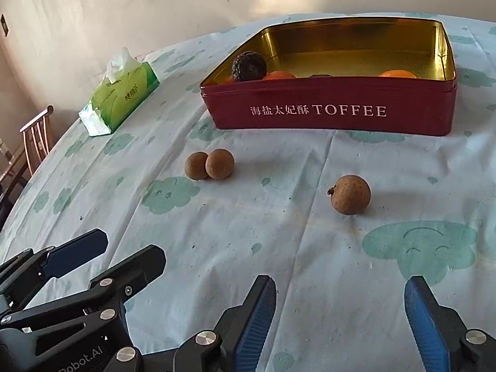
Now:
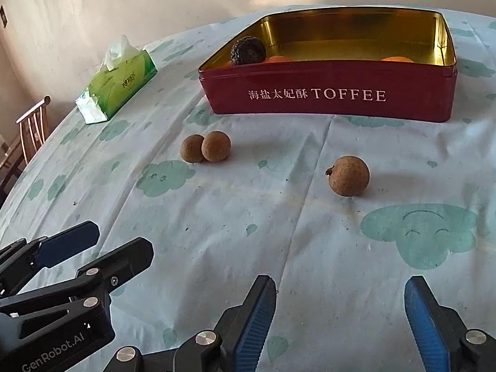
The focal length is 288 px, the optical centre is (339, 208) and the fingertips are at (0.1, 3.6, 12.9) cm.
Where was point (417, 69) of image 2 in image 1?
[417, 84]
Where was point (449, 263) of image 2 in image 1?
[448, 280]
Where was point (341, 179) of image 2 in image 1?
[343, 199]
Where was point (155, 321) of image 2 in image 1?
[164, 337]
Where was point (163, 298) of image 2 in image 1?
[172, 315]
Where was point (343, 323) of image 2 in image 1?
[346, 339]
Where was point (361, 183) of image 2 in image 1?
[363, 202]
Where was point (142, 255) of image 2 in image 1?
[154, 263]
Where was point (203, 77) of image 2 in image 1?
[205, 93]
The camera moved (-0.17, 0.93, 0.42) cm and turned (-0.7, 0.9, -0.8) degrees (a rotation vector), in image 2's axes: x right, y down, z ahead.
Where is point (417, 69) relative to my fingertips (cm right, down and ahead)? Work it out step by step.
Same point in image 1: (417, 84)
Lens distortion: too large to triangulate
Depth by eye ≈ 18.6 cm
Right of the camera ≈ 5.6 cm
Down from the camera ≈ -10.2 cm
Offset = (right, down, depth) − fingertips = (5.6, -10.2, 18.6) − (0.1, 3.6, 12.9) = (5.5, -13.8, 5.7) cm
Between the fingers? no
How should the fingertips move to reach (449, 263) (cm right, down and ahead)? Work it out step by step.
Same point in image 1: (448, 280)
Lens distortion: too large to triangulate
Depth by eye ≈ 14.7 cm
Right of the camera ≈ 6.0 cm
Down from the camera ≈ 3.0 cm
Offset = (right, down, depth) − fingertips = (6.0, 3.0, 14.7) − (0.1, 3.6, 12.9) = (5.9, -0.6, 1.8) cm
Between the fingers? no
